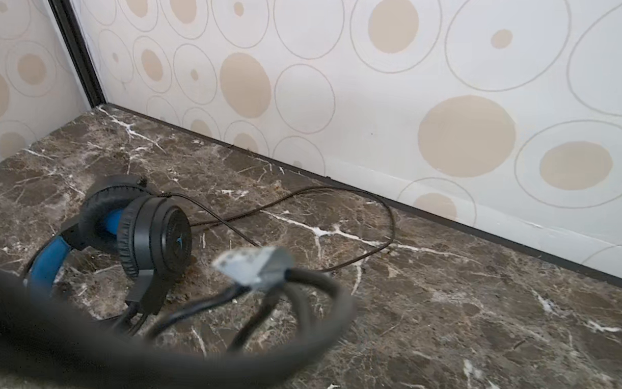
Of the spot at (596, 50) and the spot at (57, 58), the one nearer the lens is the spot at (596, 50).
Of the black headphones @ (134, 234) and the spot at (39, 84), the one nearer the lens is the black headphones @ (134, 234).
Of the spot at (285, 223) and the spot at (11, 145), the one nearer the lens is the spot at (285, 223).
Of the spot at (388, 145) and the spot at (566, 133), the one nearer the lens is the spot at (566, 133).
